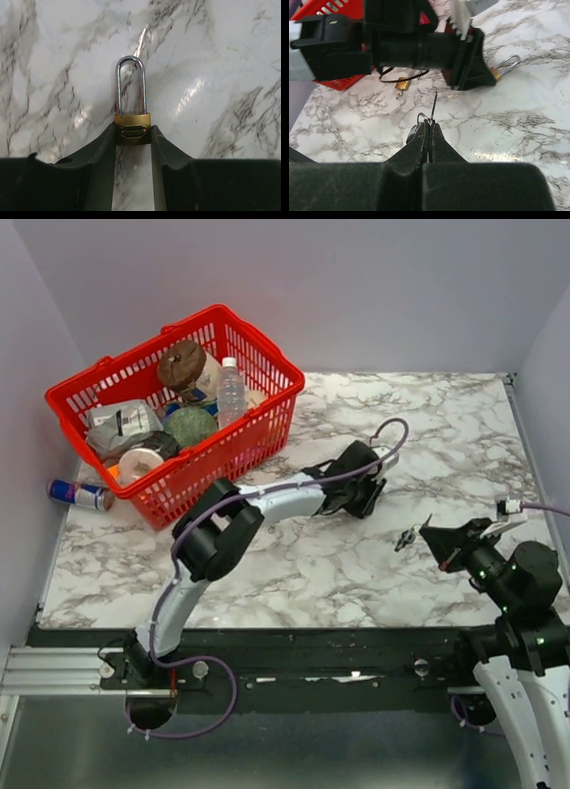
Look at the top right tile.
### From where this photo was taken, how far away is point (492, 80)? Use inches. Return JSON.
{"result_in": 13.7}

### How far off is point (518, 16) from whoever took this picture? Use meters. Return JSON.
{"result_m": 0.402}

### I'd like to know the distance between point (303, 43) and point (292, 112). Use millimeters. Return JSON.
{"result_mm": 668}

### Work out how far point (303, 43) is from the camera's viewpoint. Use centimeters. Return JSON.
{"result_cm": 22.0}

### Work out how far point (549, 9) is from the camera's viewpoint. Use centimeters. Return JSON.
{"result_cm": 36.8}

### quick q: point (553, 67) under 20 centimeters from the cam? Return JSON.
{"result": false}

